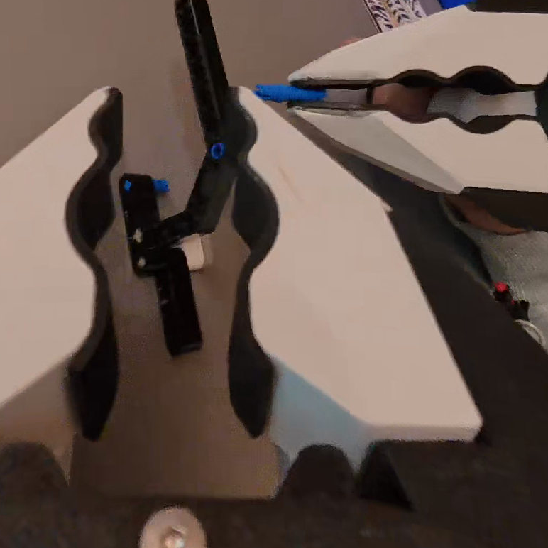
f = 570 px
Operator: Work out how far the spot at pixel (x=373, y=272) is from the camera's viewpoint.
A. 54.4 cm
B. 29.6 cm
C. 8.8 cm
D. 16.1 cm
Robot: C
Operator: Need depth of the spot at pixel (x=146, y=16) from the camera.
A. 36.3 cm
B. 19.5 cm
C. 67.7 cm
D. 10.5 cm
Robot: B
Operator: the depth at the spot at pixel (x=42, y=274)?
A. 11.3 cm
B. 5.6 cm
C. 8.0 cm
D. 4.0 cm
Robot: C
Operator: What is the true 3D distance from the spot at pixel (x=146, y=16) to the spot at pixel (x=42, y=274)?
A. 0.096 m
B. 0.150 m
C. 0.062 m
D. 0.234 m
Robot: B
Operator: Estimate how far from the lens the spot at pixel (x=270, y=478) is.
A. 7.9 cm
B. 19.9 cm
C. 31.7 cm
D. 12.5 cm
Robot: B
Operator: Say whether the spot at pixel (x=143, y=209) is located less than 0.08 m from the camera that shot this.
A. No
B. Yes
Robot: A
